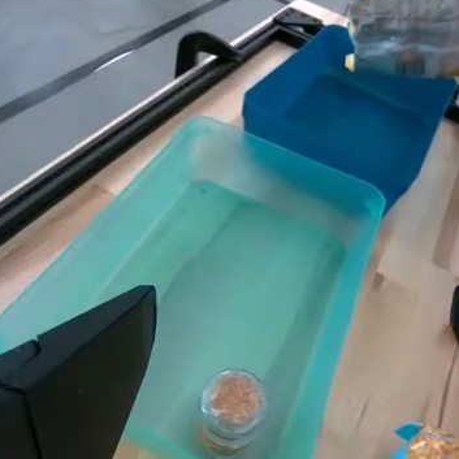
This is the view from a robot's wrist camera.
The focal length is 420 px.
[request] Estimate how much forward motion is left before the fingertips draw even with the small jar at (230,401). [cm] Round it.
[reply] ~9 cm
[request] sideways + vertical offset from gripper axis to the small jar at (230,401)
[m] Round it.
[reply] left 0.03 m, down 0.11 m
